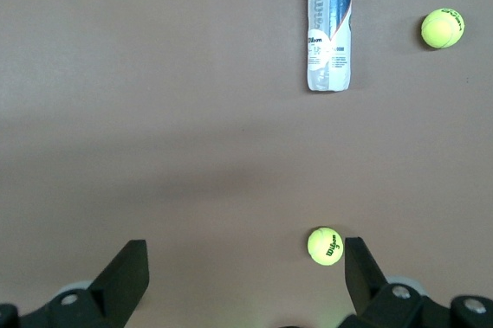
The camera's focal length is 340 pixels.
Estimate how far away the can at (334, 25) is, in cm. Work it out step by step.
Actual size ~ 6.9 cm
Endpoints: (309, 25), (350, 26)
Size in the image = sqrt((350 - 309)**2 + (26 - 25)**2) = 41 px
Distance = focal length * actual size / size in the image = 340 * 6.9 / 41 = 57.2 cm
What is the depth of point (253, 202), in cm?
67.6
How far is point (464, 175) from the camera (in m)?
0.65
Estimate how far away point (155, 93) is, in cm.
64.9
